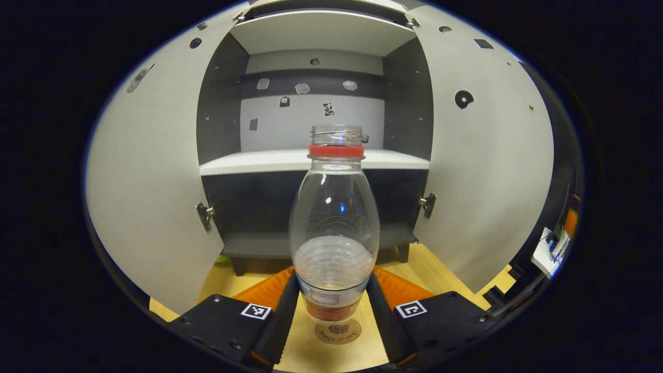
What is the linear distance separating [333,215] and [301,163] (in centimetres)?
19.4

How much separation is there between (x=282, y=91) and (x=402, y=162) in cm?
43.0

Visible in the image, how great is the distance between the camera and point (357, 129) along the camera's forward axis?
0.080 meters

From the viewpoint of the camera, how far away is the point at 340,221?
83 millimetres

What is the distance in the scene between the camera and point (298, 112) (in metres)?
0.457

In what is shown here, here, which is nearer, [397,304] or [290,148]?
[397,304]

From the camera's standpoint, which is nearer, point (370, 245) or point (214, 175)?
point (370, 245)

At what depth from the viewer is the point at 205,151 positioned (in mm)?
247

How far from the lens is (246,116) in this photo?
43.0cm

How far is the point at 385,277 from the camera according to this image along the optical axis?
0.112 m

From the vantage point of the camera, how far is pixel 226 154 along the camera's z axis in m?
0.357

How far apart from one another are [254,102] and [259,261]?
1.805 feet

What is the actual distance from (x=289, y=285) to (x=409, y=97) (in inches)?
18.99

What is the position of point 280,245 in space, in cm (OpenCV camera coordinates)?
(-10.9, 14.1, 33.2)

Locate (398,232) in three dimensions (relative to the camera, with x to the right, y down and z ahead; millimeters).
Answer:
(162, 120, 365)

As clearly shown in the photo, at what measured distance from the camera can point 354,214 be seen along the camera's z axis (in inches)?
3.32

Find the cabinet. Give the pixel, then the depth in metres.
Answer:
[276, 161], 0.258 metres

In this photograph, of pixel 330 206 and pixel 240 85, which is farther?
pixel 240 85
